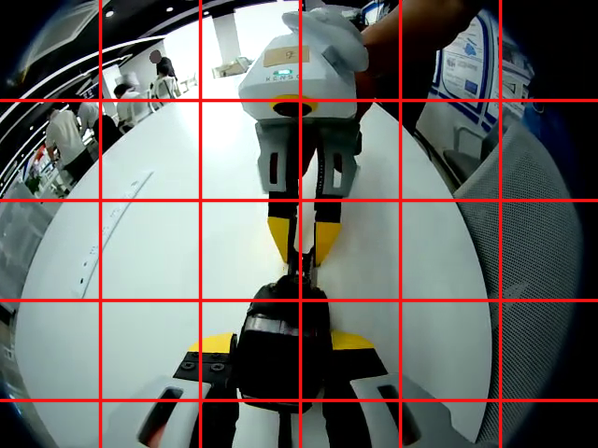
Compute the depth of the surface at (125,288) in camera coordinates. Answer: 184 mm.
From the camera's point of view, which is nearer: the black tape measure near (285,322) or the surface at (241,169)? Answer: The black tape measure near (285,322).
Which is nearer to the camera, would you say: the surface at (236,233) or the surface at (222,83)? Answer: The surface at (236,233).
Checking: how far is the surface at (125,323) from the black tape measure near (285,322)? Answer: 209 mm.
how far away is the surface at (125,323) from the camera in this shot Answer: 158 mm.
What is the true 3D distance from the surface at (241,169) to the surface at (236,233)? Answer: 124 mm.
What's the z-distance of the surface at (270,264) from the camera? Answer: 194 mm.
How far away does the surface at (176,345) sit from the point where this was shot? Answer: 148 mm.
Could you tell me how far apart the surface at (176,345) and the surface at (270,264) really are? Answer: 126 mm.
